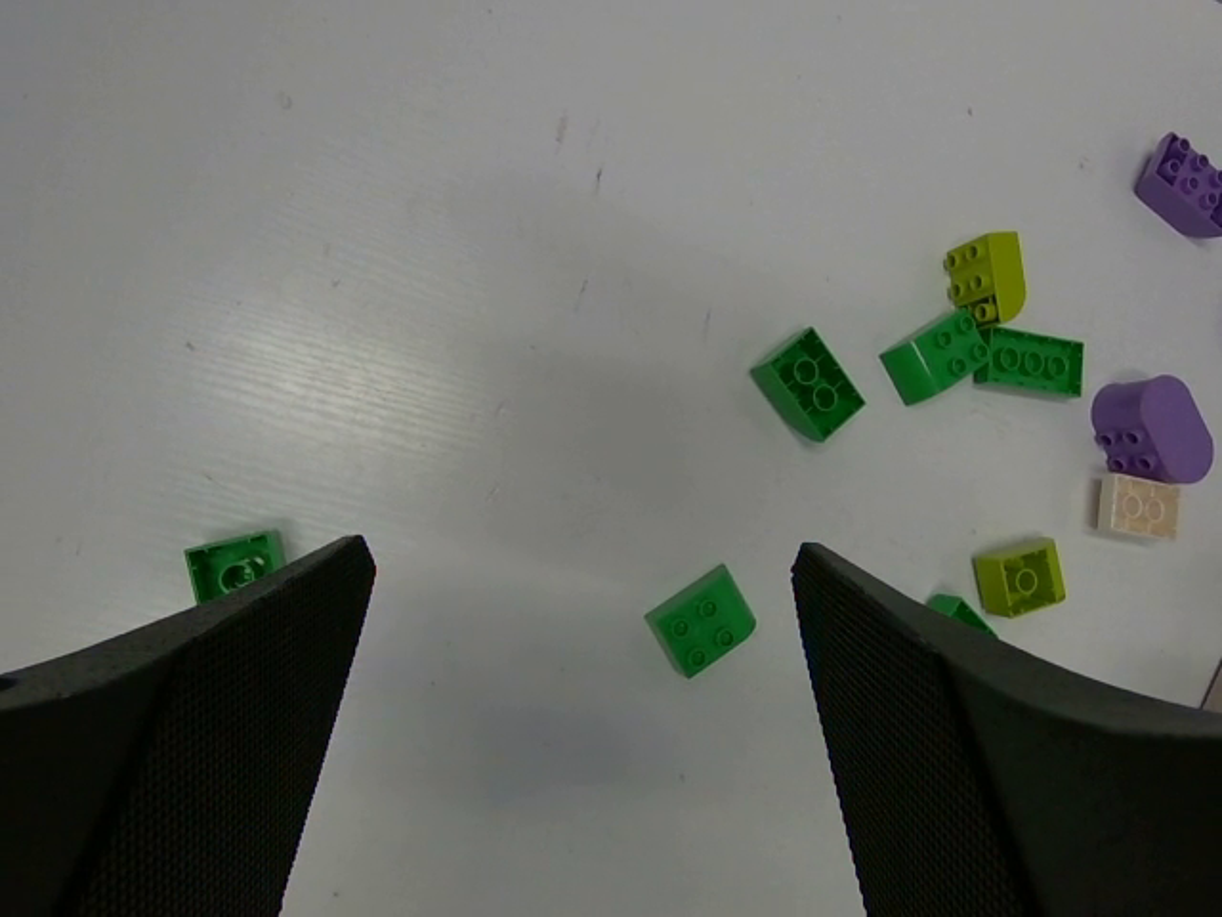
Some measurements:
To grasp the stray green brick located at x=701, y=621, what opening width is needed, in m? Roughly 0.044 meters.
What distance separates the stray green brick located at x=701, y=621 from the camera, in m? Somewhere near 0.343 meters.
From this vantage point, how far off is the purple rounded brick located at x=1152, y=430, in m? Its depth is about 0.400 meters.
